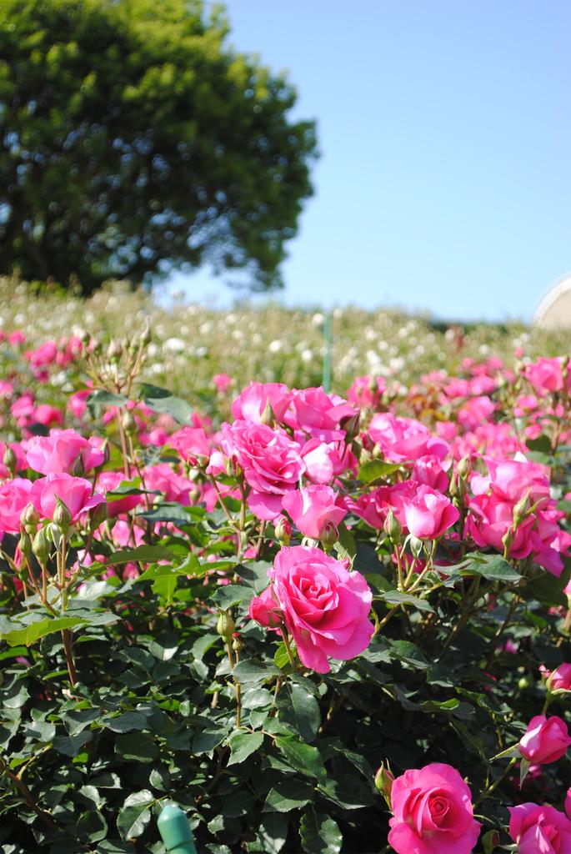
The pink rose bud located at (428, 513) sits 110 cm from the camera.
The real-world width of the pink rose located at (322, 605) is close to 10 cm.
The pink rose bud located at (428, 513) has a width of 5 cm.
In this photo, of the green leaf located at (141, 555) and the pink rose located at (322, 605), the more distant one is the green leaf.
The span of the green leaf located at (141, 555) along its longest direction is 6 cm.
